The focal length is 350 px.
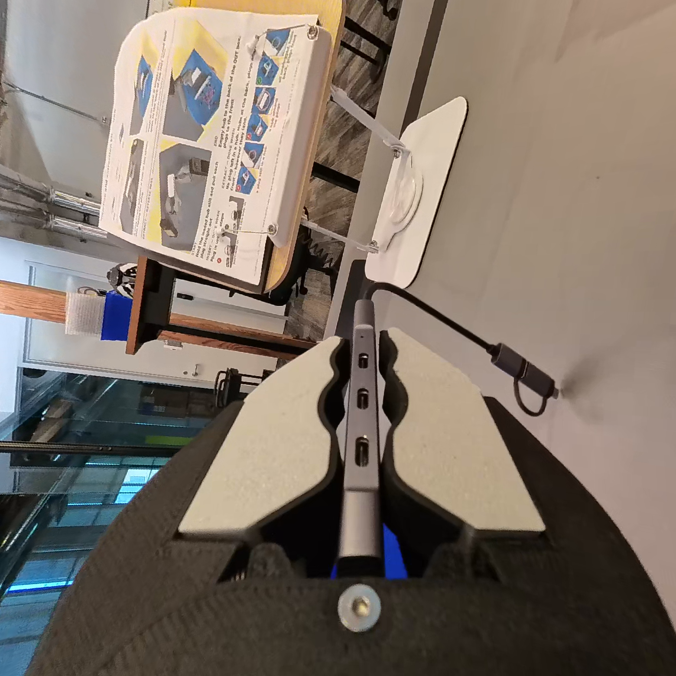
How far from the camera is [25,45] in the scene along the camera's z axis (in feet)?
12.06

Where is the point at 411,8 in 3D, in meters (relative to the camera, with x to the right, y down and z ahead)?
(0.126, -0.538, 0.613)

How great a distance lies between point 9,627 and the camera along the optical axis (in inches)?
168.65

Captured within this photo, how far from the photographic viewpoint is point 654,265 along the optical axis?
19.5 centimetres

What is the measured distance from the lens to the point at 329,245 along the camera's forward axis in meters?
3.25

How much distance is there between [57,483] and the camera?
385.0 cm

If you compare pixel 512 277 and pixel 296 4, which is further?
pixel 296 4

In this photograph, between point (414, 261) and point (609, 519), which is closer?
point (609, 519)

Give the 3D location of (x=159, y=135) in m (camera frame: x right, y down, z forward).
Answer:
(-0.222, -0.253, 0.483)

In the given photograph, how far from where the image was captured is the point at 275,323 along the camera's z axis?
4302 mm

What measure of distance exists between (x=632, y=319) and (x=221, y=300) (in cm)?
407.7

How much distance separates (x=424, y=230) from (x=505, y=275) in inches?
6.35

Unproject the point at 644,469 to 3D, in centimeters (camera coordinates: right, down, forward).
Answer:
(17.1, 7.3, 17.6)

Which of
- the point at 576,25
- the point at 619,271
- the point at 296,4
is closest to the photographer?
the point at 619,271

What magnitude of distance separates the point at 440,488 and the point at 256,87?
48.4 centimetres

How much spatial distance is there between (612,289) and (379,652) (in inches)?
9.98

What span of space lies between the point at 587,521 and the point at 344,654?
4.9 centimetres

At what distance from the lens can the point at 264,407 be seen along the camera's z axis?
0.297ft

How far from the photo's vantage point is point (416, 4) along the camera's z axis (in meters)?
0.60

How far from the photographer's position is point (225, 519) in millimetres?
64

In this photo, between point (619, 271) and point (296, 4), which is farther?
point (296, 4)

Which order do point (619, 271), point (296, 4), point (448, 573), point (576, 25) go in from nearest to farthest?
point (448, 573)
point (619, 271)
point (576, 25)
point (296, 4)

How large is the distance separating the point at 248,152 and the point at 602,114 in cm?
34.7
